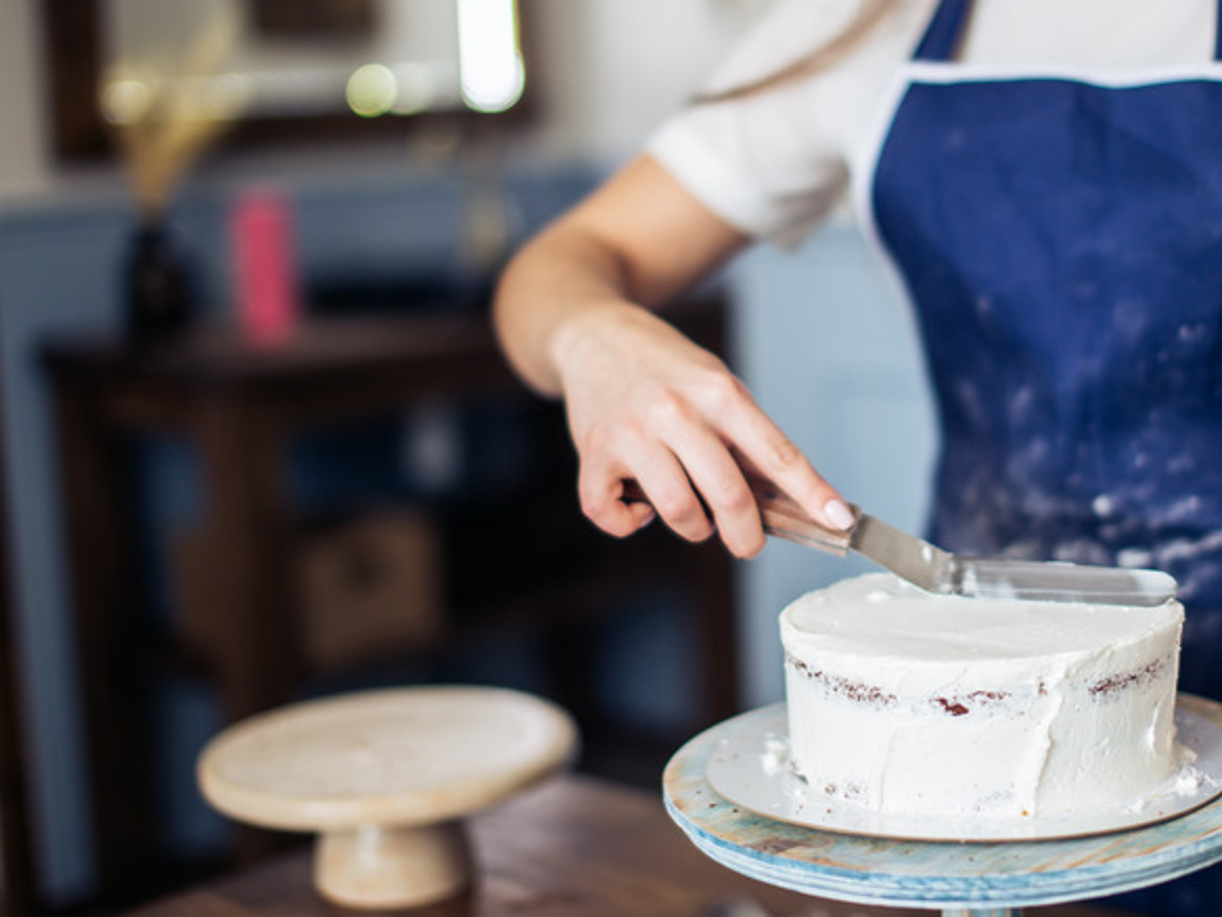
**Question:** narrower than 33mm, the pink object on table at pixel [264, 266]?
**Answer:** Nope.

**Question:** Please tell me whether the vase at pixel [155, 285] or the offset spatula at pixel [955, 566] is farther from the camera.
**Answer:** vase

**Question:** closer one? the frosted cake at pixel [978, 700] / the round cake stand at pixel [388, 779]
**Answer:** frosted cake

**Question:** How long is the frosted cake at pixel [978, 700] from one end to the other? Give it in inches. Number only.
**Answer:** 7.6

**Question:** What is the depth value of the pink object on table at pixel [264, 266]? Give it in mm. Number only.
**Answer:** 2644

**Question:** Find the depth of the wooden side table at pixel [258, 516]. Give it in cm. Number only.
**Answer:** 244.3

